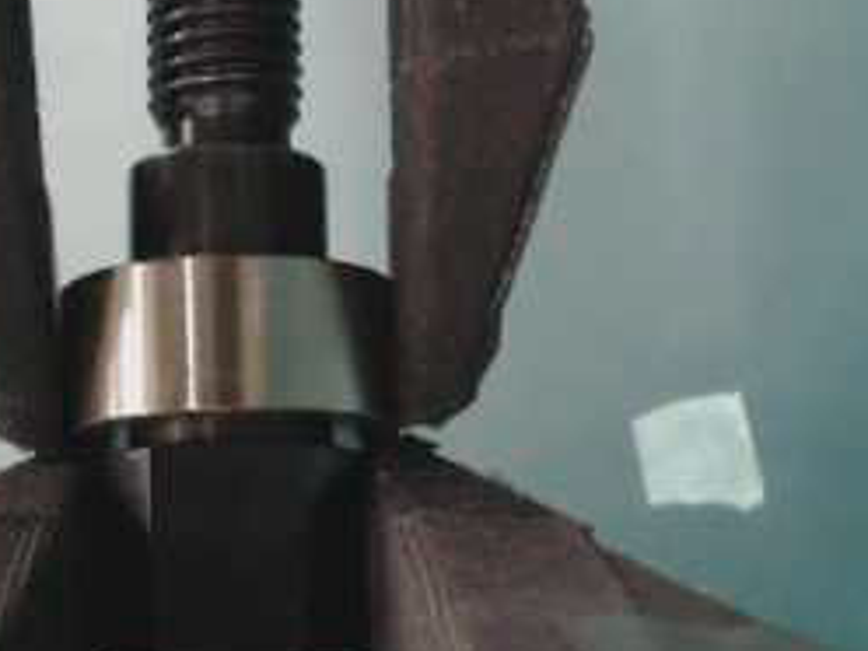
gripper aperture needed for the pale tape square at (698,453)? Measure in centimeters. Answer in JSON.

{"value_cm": 1.2}

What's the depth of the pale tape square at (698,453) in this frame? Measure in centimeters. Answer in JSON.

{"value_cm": 22.2}

